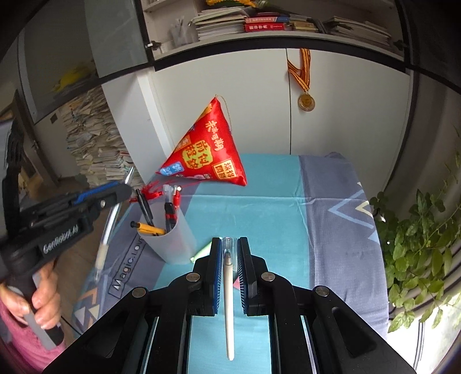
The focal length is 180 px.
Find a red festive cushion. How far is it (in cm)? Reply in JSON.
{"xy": [205, 153], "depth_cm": 36.9}
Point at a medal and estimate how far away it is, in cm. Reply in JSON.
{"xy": [306, 103], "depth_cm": 51.0}
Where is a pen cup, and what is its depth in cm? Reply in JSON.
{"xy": [175, 247], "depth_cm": 25.4}
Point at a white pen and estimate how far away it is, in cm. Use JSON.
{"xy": [228, 268], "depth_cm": 11.0}
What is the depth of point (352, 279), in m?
0.211
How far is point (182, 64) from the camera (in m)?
0.509
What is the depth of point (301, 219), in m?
0.318
